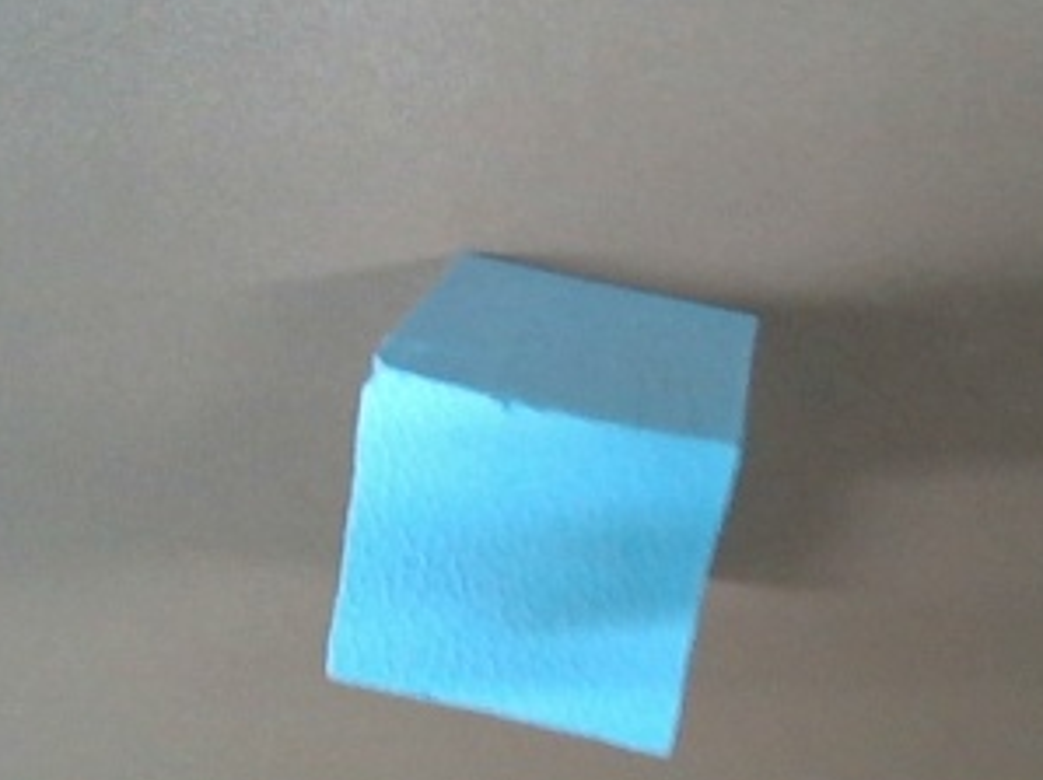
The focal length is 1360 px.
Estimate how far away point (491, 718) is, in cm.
29.1
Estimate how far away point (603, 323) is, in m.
0.234
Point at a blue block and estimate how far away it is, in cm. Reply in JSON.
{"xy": [547, 543], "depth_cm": 21.3}
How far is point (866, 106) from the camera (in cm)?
23.4
